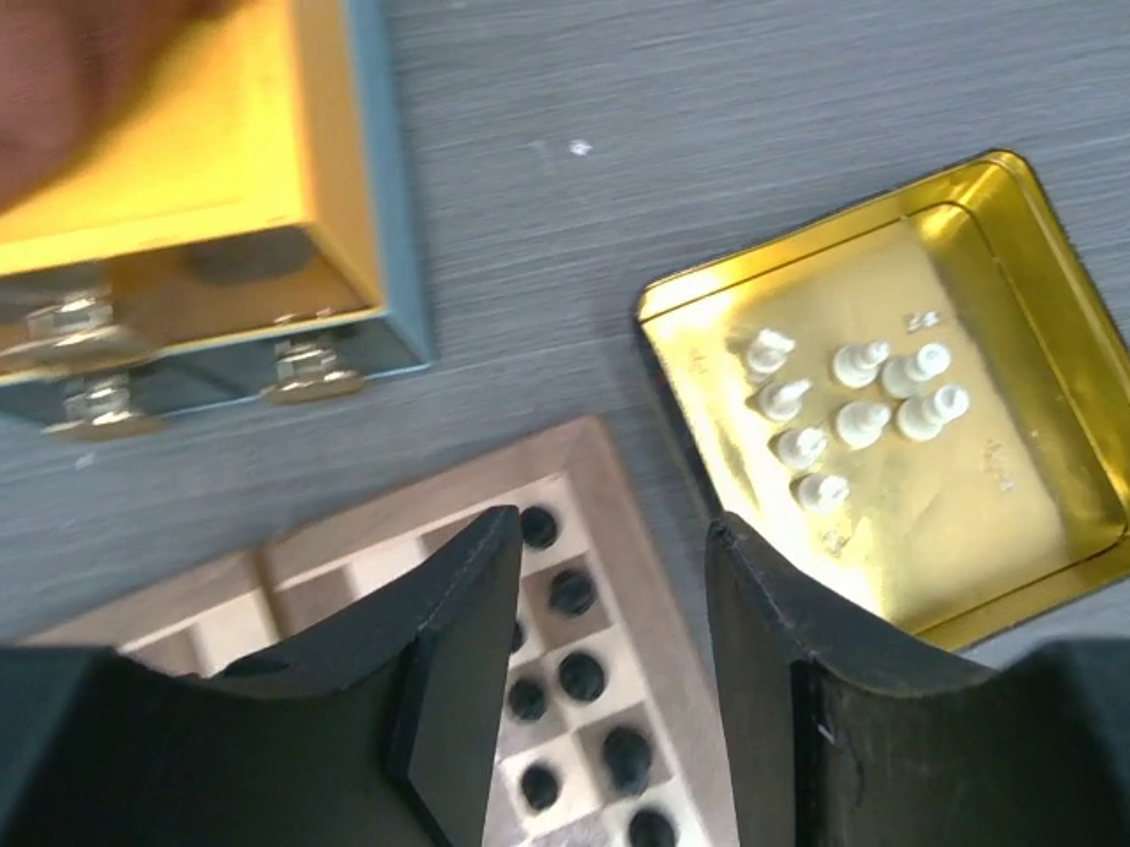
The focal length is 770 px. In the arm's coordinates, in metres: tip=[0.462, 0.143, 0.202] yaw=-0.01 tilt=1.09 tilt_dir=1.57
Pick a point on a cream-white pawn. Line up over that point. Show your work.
Cream-white pawn: pixel (931, 410)
Spot straight below the gripper: (617, 565)
Offset right in the picture ≈ 0.124 m
Offset up in the picture ≈ 0.060 m
Picture right, in the arm's axes = (cos(yaw), sin(yaw)) = (cos(-0.01), sin(-0.01)) = (1.000, -0.010)
Picture up, in the arm's axes = (-sin(yaw), cos(yaw)) = (0.010, 1.000)
Move = offset right · picture right + offset up · picture up = 0.124 · (1.000, -0.010) + 0.060 · (0.010, 1.000) = (0.125, 0.059) m
New position = tip + move = (0.462, 0.143) + (0.125, 0.059) = (0.587, 0.202) m
Distance to move = √(0.125² + 0.059²) = 0.138 m
Lined up already (within 0.02 m)? 0.138 ≥ 0.02, so no
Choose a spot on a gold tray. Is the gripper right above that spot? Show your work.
Gold tray: pixel (998, 516)
Spot straight below the gripper: (617, 565)
Offset right in the picture ≈ 0.164 m
Offset up in the picture ≈ 0.022 m
Picture right, in the arm's axes = (cos(yaw), sin(yaw)) = (cos(-0.01), sin(-0.01)) = (1.000, -0.010)
Picture up, in the arm's axes = (-sin(yaw), cos(yaw)) = (0.010, 1.000)
Move = offset right · picture right + offset up · picture up = 0.164 · (1.000, -0.010) + 0.022 · (0.010, 1.000) = (0.164, 0.020) m
New position = tip + move = (0.462, 0.143) + (0.164, 0.020) = (0.626, 0.163) m
Distance to move = √(0.164² + 0.020²) = 0.165 m
Lined up (within 0.02 m)? 0.165 ≥ 0.02, so no
